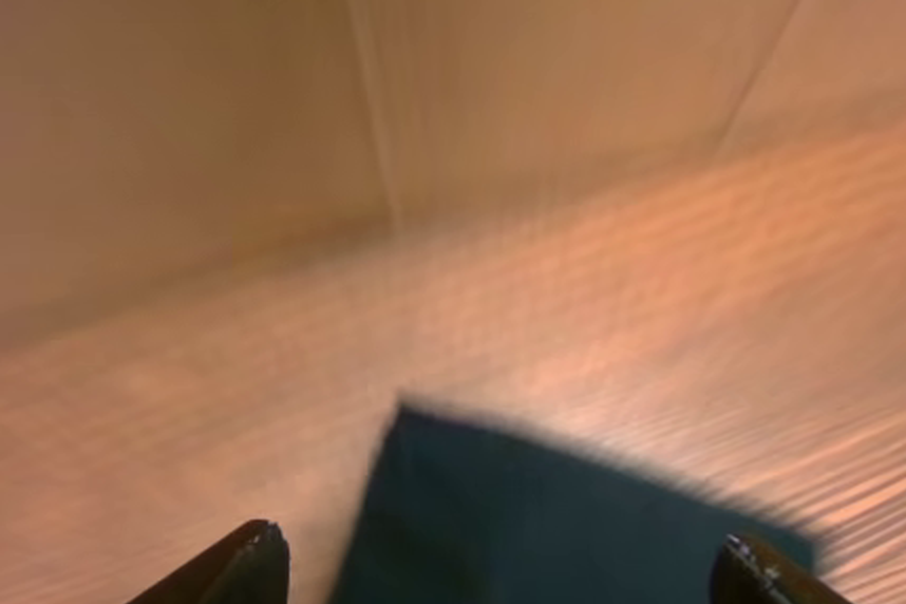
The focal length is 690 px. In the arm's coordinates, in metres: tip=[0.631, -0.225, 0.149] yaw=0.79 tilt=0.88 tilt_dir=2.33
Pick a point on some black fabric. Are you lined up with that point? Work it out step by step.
Black fabric: pixel (524, 588)
Going straight down, the gripper lands at: (484, 597)
Gap right in the picture ~ 0.013 m
Gap up in the picture ~ 0.003 m
Picture right, in the arm's axes = (cos(yaw), sin(yaw)) = (cos(0.79), sin(0.79)) = (0.704, 0.710)
Picture up, in the arm's axes = (-sin(yaw), cos(yaw)) = (-0.710, 0.704)
Move = gap right * picture right + gap up * picture up = 0.013 * (0.704, 0.710) + 0.003 * (-0.710, 0.704) = (0.007, 0.011) m
Goal = tip + move = (0.631, -0.225) + (0.007, 0.011) = (0.638, -0.214) m
Distance to move = sqrt(0.007**2 + 0.011**2) = 0.013 m
Lined up (within 0.02 m)? 0.013 < 0.02, so yes
